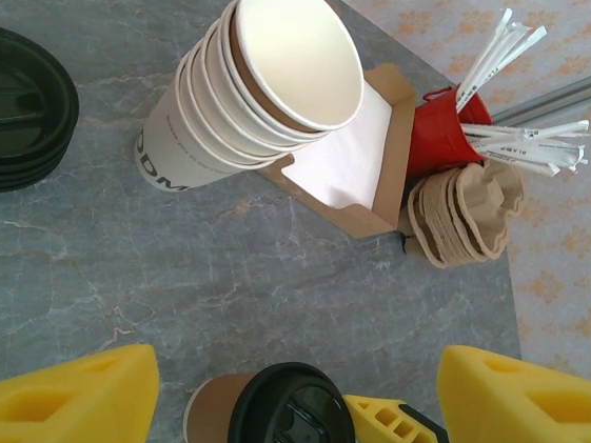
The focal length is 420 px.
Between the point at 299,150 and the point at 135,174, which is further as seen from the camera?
the point at 299,150

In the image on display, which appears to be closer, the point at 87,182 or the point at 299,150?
the point at 87,182

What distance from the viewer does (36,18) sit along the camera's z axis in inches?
11.95

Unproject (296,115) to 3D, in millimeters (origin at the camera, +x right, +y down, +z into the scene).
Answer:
(1, -52, 201)

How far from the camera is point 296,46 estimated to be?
0.799ft

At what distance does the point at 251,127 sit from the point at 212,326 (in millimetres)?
191

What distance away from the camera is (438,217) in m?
0.462

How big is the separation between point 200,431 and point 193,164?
0.181 metres

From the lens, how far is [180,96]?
0.788ft

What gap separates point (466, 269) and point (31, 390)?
2.100 feet

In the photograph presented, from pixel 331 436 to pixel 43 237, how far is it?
229mm

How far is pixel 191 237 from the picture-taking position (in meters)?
0.350

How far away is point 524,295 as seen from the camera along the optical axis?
2.496ft

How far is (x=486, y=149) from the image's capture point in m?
0.484

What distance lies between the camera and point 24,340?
26.0 centimetres

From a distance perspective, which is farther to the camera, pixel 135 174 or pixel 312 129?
pixel 135 174

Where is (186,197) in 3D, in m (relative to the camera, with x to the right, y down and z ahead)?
(-0.093, -0.021, 0.354)

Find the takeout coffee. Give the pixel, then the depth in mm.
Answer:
[213,416], 271 mm
